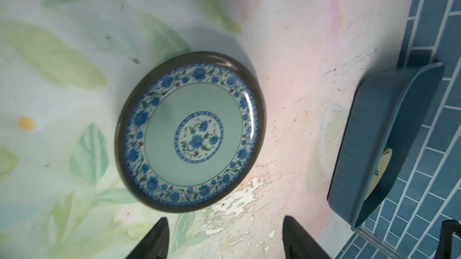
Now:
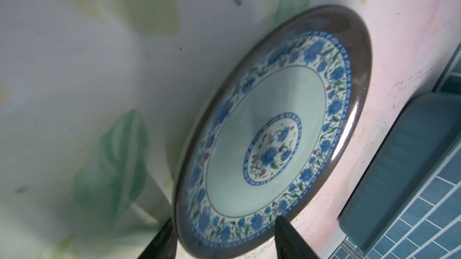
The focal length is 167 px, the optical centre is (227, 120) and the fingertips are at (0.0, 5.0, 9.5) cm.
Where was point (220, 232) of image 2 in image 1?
[169, 194]
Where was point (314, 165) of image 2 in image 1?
[246, 146]
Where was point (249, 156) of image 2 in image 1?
[177, 142]
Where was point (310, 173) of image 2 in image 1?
[245, 152]
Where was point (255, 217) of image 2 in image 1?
[203, 187]
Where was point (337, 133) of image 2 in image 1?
[256, 120]
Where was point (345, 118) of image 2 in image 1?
[258, 108]
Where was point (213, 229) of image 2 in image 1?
[162, 192]
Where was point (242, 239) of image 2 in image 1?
[192, 201]
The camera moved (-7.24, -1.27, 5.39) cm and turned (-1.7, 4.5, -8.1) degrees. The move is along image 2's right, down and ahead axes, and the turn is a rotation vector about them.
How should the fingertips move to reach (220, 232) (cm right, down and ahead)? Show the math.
Same point in image 1: (169, 194)
Lens distortion: small
Without the rotation = (169, 194) rotated by (1.7, -4.5, 8.1) degrees = (145, 181)
Shift in x = 145 - 220 = -75 px
Pixels from centre = 145 - 227 = -82 px
Depth = (focal length · move right - pixels from centre · move ahead) / shift = (167 · (-7.24) - (-82) · 5.39) / (-75) = (-1209.08 - (-441.98)) / (-75) = -767.1 / (-75) = 10.2 cm
Right of the camera ≈ -0.5 cm
Down from the camera ≈ 6.4 cm
Offset = (right, down, depth) - fingertips = (-0.5, 6.4, 10.2) - (0.0, 5.0, 9.5) = (-0.5, 1.4, 0.7) cm
Between the fingers? maybe
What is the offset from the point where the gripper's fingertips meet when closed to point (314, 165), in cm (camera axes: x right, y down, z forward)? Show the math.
Same point in image 1: (246, 146)
Lens distortion: small
Without the rotation = (246, 146) rotated by (1.7, -4.5, 8.1) degrees = (229, 142)
Shift in x = 229 - 314 = -85 px
Pixels from centre = 229 - 227 = 2 px
Depth = (focal length · move right - pixels from centre · move ahead) / shift = (167 · (-7.24) - 2 · 5.39) / (-85) = (-1209.08 - 10.78) / (-85) = -1219.86 / (-85) = 14.4 cm
Right of the camera ≈ 7.5 cm
Down from the camera ≈ 3.6 cm
Offset = (right, down, depth) - fingertips = (7.5, 3.6, 14.4) - (0.0, 5.0, 9.5) = (7.5, -1.4, 4.9) cm
Between the fingers? no
